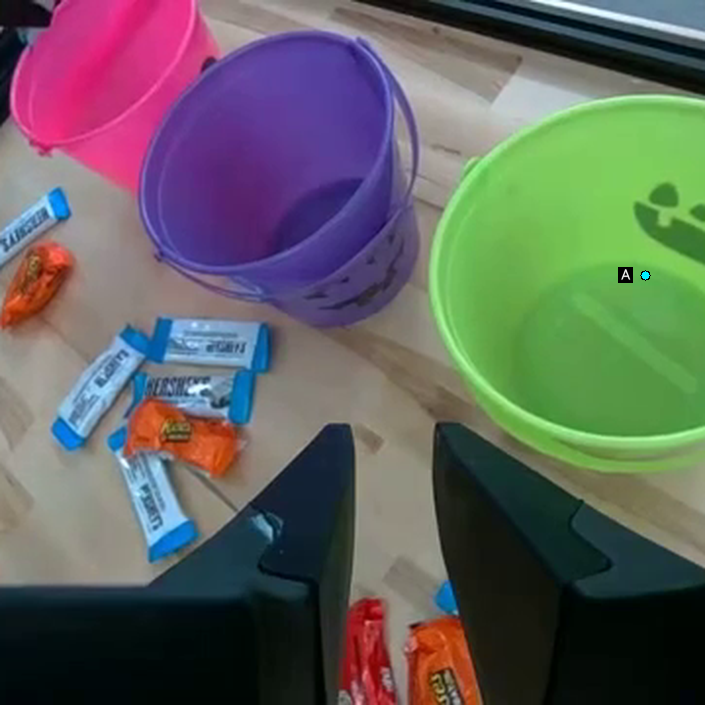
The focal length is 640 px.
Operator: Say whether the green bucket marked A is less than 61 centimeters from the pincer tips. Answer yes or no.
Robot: yes
